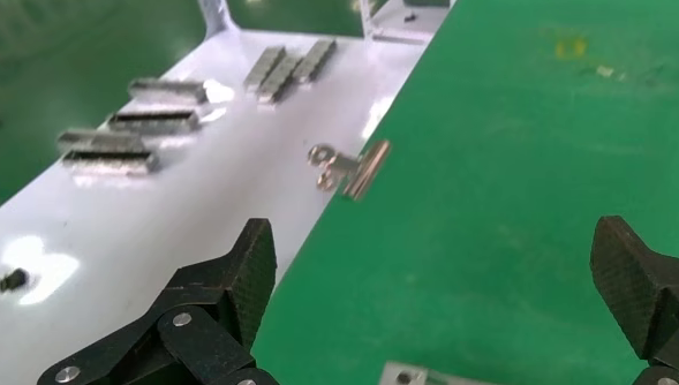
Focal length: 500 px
Distance of the surface at (39, 266) from the lens? Tell me briefly.
=> The surface at (39, 266) sits about 0.585m away.
What depth would a depth sensor at the camera report for the surface at (656, 68)? Tell me briefly.
=> 0.477m.
Say the depth of the surface at (171, 193). Tell me briefly.
=> It's 0.631m away.
